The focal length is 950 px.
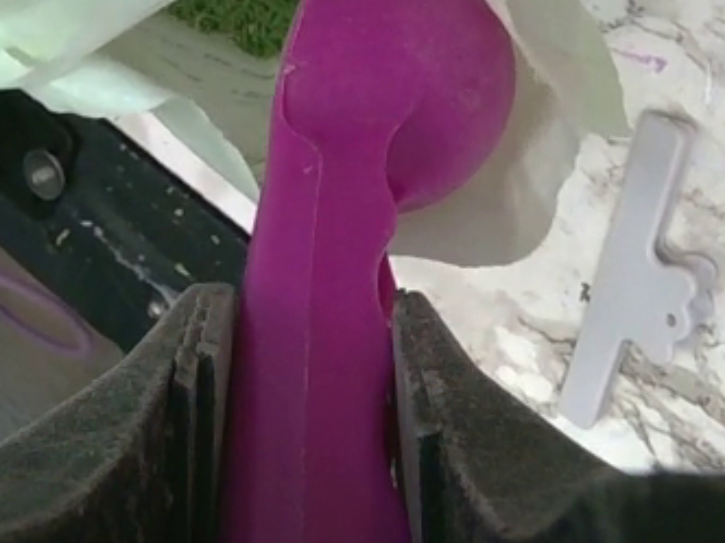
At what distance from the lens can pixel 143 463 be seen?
8.3cm

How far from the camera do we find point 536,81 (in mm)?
172

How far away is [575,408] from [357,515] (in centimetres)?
34.8

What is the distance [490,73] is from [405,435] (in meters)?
0.086

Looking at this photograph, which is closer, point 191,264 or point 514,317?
point 514,317

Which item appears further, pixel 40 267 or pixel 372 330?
pixel 40 267

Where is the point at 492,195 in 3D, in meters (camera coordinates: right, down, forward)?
(0.023, -0.014, 0.166)

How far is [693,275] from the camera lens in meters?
0.392

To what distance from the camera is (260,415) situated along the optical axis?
0.114m

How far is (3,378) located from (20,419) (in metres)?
0.032

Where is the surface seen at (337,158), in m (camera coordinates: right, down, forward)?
(-0.004, -0.017, 0.142)

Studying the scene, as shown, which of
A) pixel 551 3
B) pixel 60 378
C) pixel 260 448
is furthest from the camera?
pixel 60 378

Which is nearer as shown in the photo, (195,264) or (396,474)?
(396,474)

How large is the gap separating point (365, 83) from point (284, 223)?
0.031 meters

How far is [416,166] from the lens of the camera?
15.5 centimetres

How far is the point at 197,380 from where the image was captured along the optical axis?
0.106 meters

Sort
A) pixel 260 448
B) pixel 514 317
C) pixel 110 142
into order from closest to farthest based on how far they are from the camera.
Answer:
pixel 260 448 < pixel 514 317 < pixel 110 142

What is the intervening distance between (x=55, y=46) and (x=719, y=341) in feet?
1.035

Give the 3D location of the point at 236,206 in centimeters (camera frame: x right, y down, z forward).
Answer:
(-6.5, -3.4, 48.9)

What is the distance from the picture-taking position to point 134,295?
1.796 feet

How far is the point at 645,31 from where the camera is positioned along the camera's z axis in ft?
1.181

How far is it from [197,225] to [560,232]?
0.651ft

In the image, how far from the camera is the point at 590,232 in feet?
1.332
